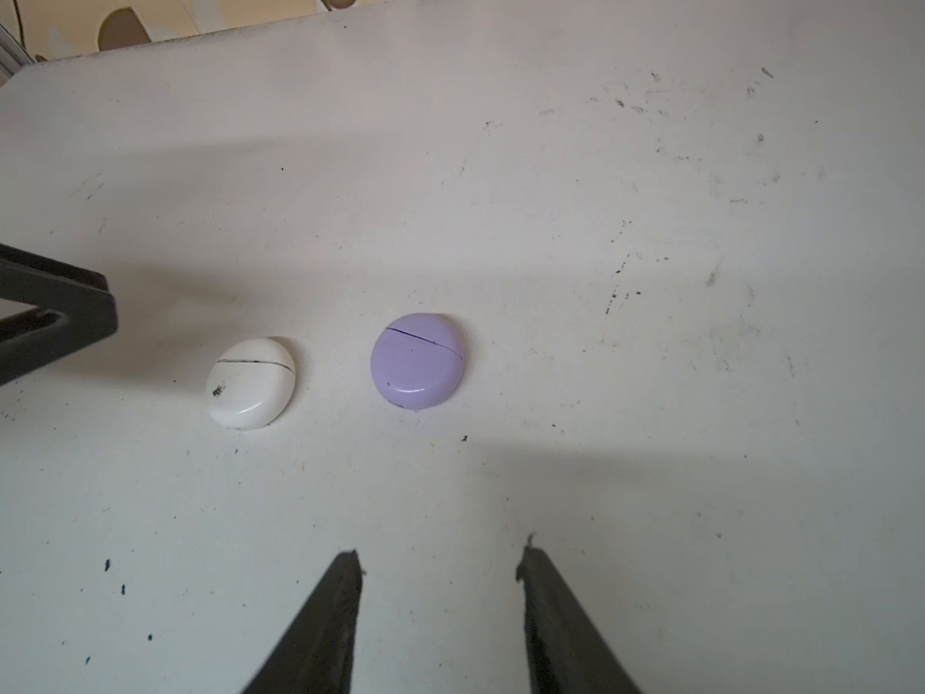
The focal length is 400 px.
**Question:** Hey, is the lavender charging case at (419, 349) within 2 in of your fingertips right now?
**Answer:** no

